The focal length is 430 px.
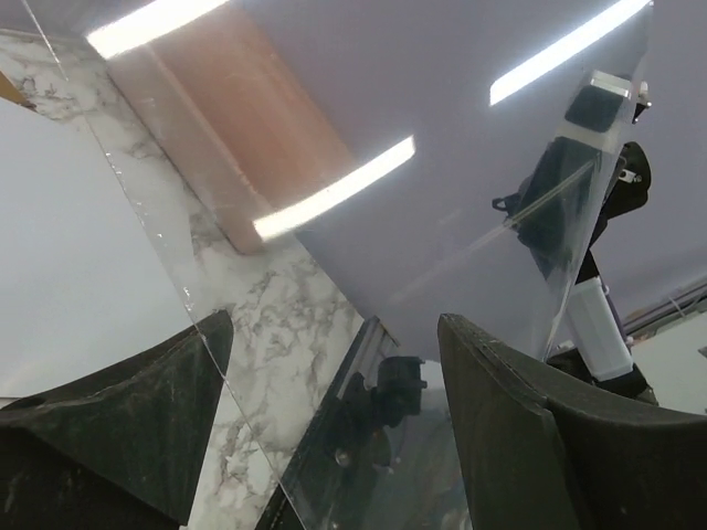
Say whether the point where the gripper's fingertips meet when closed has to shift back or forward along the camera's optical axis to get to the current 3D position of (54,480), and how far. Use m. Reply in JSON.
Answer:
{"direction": "back", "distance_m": 0.089}

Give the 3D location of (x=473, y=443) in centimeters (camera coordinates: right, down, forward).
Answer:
(3.0, 4.4, 11.0)

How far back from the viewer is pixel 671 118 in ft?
2.294

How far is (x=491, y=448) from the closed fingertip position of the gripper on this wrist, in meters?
0.068

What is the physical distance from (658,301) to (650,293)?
0.073 ft

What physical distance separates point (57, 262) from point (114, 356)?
12.3 centimetres

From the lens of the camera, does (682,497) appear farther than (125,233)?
No

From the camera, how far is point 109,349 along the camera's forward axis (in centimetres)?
46.5

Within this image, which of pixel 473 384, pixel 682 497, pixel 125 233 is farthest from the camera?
pixel 125 233

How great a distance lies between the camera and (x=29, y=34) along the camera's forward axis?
2.107 ft

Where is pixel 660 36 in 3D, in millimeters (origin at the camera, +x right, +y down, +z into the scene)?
(464, -357, 655)

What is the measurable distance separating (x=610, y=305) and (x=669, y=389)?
99.63 inches

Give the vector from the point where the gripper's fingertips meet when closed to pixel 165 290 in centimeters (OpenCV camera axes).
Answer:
(-24.6, 0.8, 41.9)

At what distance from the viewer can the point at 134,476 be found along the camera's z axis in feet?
0.269

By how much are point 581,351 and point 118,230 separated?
0.640 metres

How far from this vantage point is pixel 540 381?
3.38 inches

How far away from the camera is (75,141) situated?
1.943 feet

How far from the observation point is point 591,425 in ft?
0.187

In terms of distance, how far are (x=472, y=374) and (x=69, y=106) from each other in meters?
0.727

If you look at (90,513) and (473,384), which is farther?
(473,384)

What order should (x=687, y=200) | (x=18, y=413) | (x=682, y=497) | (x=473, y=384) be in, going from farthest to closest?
(x=687, y=200) > (x=473, y=384) > (x=18, y=413) > (x=682, y=497)

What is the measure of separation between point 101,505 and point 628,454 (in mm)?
80

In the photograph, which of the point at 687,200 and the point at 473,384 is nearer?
the point at 473,384

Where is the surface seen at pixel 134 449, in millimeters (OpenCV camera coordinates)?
(-42, 34, 82)

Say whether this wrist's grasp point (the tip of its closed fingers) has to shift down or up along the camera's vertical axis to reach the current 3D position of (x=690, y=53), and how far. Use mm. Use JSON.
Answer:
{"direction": "up", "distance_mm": 352}

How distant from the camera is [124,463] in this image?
3.08 inches

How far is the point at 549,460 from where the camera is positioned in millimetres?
69
